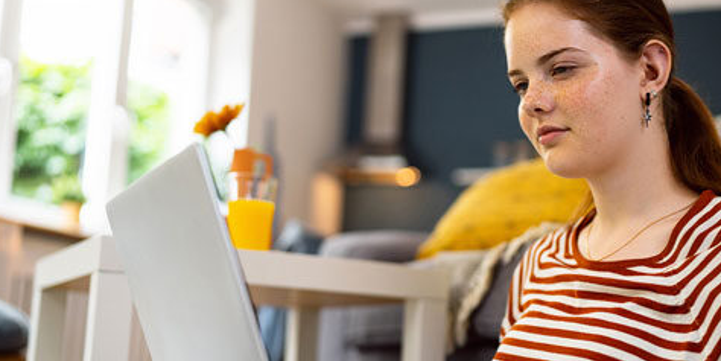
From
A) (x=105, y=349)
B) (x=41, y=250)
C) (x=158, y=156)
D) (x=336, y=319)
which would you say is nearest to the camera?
(x=105, y=349)

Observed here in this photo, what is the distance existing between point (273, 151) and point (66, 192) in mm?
1128

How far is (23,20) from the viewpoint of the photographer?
396 centimetres

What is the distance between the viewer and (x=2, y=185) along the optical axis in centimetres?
382

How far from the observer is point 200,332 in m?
0.85

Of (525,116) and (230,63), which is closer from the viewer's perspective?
(525,116)

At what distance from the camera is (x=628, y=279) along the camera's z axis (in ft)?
3.25

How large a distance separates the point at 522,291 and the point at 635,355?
0.32 m

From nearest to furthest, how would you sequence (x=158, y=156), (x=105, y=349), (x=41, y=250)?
(x=105, y=349) < (x=41, y=250) < (x=158, y=156)

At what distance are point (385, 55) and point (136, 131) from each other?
181 centimetres

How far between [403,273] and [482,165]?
13.0ft

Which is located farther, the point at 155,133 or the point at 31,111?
the point at 155,133

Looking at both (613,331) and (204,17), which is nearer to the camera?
(613,331)

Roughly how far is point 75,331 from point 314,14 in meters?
2.59

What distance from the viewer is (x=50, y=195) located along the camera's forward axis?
4137mm

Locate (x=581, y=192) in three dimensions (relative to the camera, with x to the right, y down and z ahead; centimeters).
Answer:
(51, 3, 217)

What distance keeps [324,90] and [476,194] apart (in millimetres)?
3497

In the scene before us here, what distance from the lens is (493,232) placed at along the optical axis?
2232 millimetres

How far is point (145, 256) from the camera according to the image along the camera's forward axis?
0.98 meters

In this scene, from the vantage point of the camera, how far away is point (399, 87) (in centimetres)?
582

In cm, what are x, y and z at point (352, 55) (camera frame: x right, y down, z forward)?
(-5, -80, 617)

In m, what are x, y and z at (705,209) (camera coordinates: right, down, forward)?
(0.37, 0.03, 1.01)

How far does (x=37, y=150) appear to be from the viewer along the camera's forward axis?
4094mm
